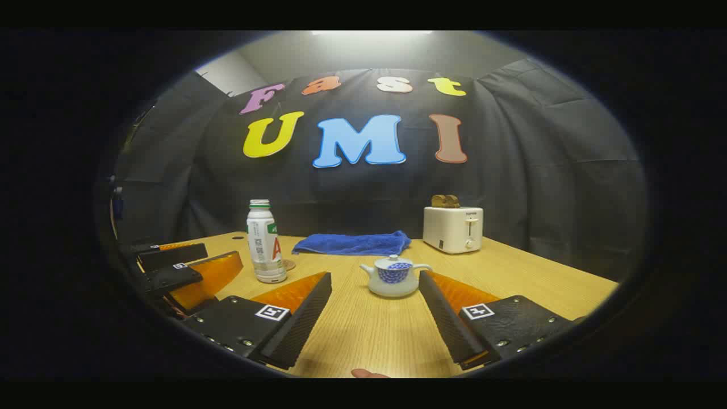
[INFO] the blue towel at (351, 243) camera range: 538 millimetres
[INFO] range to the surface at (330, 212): 724 millimetres
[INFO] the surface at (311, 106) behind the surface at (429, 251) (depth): 209 millimetres
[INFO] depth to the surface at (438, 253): 501 millimetres
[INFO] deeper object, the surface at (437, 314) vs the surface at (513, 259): the surface at (513, 259)
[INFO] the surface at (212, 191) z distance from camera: 740 millimetres
